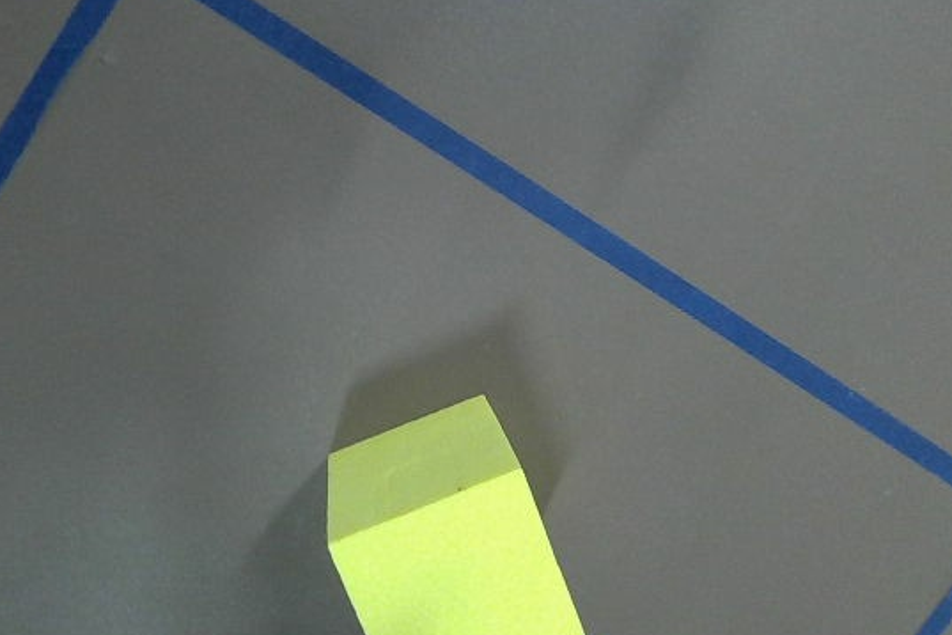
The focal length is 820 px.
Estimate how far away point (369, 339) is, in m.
0.290
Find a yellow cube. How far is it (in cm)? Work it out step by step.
Location: (440, 550)
Opposite edges: (346, 589), (538, 514)
Apparent size = sqrt((538 - 346)^2 + (589 - 514)^2) = 206 px
Real size ≈ 6.0 cm
Distance from the camera = focal length * real size / apparent size = 820 * 6.0 / 206 = 23.9 cm
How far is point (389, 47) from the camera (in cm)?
27.5
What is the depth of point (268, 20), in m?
0.270
